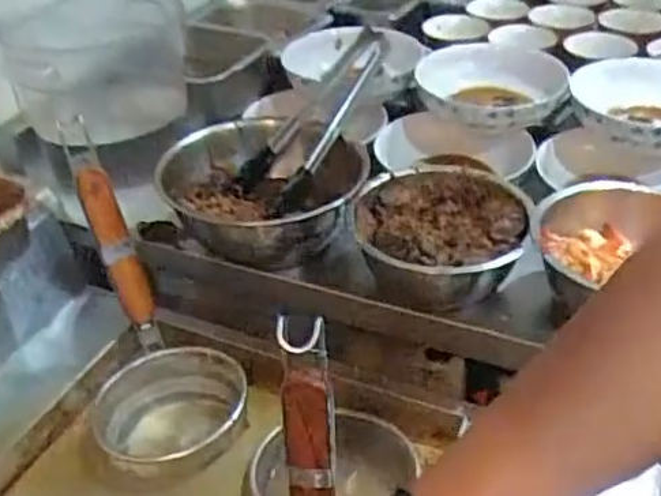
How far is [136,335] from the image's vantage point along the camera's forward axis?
0.73 m

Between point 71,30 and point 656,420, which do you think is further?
point 71,30

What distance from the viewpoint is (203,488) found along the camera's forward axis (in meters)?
0.62

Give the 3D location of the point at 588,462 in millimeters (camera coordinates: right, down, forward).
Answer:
(121, 101, 355)

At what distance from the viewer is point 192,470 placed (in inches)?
24.84

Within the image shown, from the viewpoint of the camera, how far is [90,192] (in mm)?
667

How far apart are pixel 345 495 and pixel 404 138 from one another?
418mm

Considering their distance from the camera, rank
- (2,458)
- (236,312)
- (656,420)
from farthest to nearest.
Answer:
(236,312)
(2,458)
(656,420)

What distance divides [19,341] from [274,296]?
0.26m

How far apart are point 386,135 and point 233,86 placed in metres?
0.19

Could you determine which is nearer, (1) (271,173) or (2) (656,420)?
(2) (656,420)

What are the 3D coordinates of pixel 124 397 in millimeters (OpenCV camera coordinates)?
(-189, 137, 698)

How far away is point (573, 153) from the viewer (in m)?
0.84

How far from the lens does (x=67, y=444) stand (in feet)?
2.15

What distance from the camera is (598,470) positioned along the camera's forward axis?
0.36 meters

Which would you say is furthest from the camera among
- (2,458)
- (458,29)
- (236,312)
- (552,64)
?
(458,29)

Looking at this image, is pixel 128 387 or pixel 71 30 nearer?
pixel 128 387

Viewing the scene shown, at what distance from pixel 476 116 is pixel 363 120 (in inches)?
6.34

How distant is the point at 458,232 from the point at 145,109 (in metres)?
0.37

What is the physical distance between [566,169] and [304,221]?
0.34 metres

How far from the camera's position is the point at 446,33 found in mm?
1079

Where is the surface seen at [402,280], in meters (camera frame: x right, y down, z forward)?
(0.065, 0.029, 0.681)

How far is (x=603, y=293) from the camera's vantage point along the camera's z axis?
1.160ft
